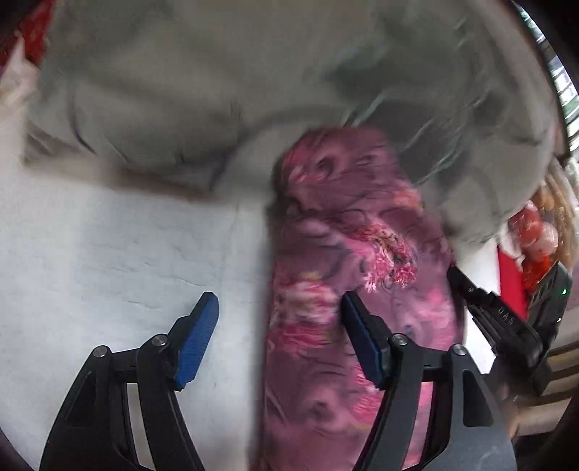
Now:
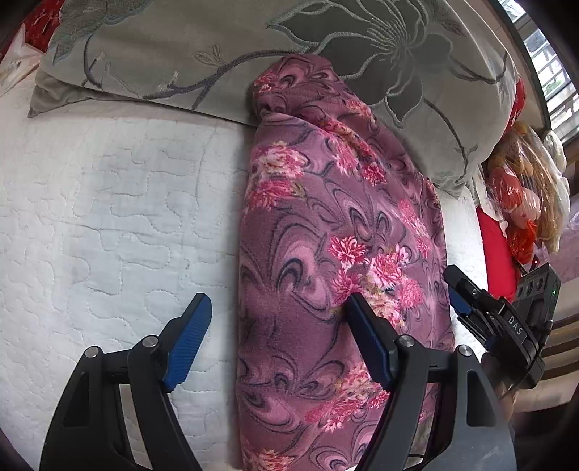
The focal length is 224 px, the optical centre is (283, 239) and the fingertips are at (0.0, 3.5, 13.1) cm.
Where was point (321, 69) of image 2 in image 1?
[368, 150]
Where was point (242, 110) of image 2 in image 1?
[268, 191]
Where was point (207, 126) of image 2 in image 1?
[228, 210]
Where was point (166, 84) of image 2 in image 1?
[173, 154]
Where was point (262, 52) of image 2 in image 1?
[294, 117]
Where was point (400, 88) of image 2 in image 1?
[451, 159]
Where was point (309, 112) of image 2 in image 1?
[349, 218]
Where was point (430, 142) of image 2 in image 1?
[469, 210]
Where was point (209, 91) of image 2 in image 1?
[228, 167]
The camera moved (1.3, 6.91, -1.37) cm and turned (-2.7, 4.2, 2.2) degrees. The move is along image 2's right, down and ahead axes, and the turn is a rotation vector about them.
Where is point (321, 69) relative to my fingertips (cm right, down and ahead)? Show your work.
Match in image 1: (368, 150)
Lens distortion: too large to triangulate
Depth by eye: about 14.3 cm
Right of the camera: about 3.2 cm
Down from the camera: about -13.9 cm
Offset = (right, down, depth) - fingertips = (3.2, -13.9, 14.3) - (0.0, 3.5, 13.1) = (3.2, -17.4, 1.2) cm
If I closed now, would that point be between the fingertips? no
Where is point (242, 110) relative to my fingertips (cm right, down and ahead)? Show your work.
Match in image 1: (268, 191)
Lens distortion: too large to triangulate
Depth by eye: about 16.7 cm
Right of the camera: about -3.5 cm
Down from the camera: about -11.0 cm
Offset = (right, down, depth) - fingertips = (-3.5, -11.0, 16.7) - (0.0, 3.5, 13.1) = (-3.5, -14.5, 3.6) cm
If I closed now, would that point be between the fingertips? no
